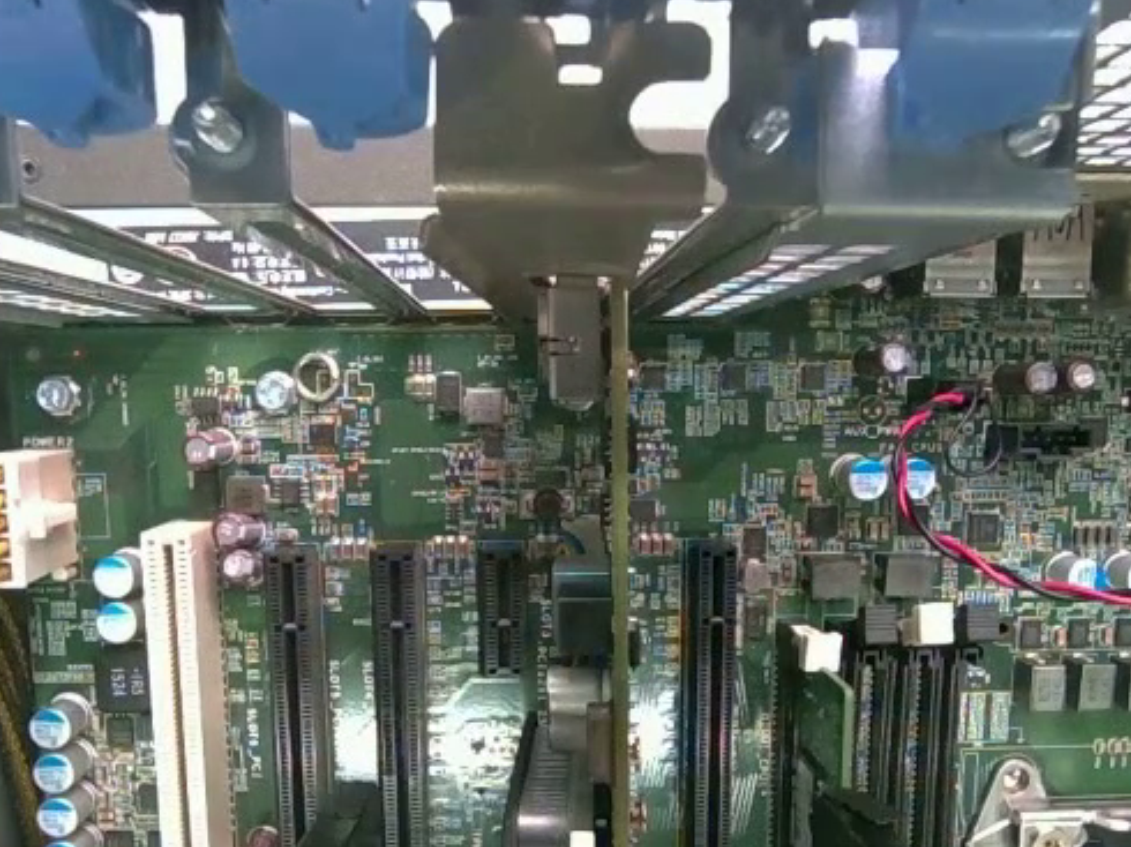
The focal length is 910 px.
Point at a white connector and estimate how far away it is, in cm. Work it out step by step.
Pixel: (35, 485)
Edges: (8, 450), (17, 586)
Size in the image = sqrt((17 - 8)^2 + (586 - 450)^2) = 136 px
Actual size: about 2.4 cm
Distance = focal length * actual size / size in the image = 910 * 2.4 / 136 = 16.1 cm
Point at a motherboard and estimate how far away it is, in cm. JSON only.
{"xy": [338, 522], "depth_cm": 18.0}
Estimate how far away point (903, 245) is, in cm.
8.3
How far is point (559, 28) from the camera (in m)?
0.066
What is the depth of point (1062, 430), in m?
0.175
